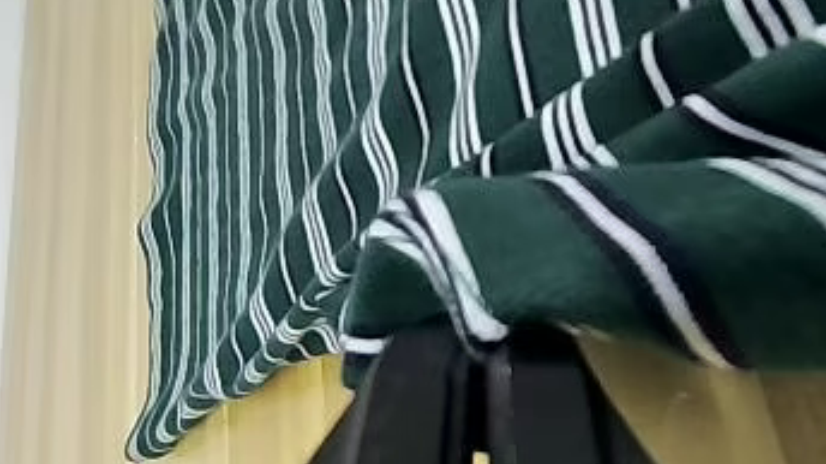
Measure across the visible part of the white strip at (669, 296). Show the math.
True span ≈ 3.0 cm
Endpoints: (564, 175), (728, 364)
Apparent span = sqrt((728 - 564)^2 + (364 - 175)^2) = 250 px
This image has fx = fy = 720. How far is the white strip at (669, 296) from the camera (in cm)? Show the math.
Depth = focal length * true span / apparent span = 720 * 3.0 / 250 = 8.6 cm
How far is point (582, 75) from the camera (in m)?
0.140
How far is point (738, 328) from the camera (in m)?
0.080
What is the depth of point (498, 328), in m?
0.082
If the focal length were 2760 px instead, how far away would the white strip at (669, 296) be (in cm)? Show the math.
Depth = focal length * true span / apparent span = 2760 * 3.0 / 250 = 33.1 cm
